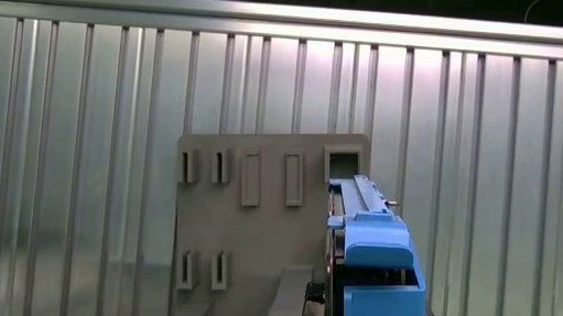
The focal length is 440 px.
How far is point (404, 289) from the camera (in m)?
0.107
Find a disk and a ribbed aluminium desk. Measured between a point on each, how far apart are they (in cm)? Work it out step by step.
Disk: at (375, 297), depth ≈ 10.5 cm
Ribbed aluminium desk: at (515, 178), depth ≈ 47.6 cm
Gap in the image plane ≈ 18.6 cm
Depth gap = 47.6 − 10.5 = 37.1 cm
Straight-line distance = √(gap in the image plane² + depth gap²) = √(18.6² + 37.1²) = 41.5 cm
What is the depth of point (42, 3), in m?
0.481
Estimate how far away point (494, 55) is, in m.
0.480
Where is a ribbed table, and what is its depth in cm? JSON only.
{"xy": [537, 178], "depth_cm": 47.6}
